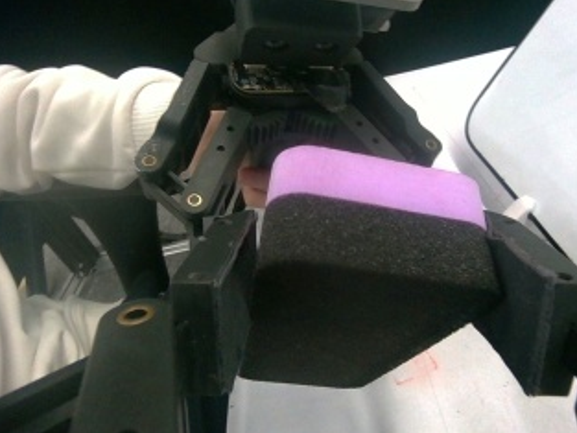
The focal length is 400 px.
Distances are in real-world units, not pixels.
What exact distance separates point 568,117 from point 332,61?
16.5 cm

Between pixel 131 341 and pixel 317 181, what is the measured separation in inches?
1.82

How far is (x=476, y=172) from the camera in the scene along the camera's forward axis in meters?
0.32

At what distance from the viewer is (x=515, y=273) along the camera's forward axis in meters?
0.07

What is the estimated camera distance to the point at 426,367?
0.21 meters

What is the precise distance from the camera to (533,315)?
65 mm

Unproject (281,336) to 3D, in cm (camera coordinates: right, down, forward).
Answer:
(-0.2, 2.9, 9.8)

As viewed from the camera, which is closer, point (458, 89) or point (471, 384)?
point (471, 384)

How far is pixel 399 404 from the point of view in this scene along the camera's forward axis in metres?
0.20

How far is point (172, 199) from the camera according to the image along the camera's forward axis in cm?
15.1

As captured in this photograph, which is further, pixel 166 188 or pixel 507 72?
pixel 507 72

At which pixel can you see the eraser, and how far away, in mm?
(369,264), 73 mm

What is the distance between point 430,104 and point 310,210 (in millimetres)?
396

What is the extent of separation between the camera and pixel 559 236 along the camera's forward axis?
20.7 centimetres

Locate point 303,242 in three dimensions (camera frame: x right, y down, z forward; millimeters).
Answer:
(3, 5, 75)

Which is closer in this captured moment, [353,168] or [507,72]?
[353,168]

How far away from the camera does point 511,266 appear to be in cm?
7.4
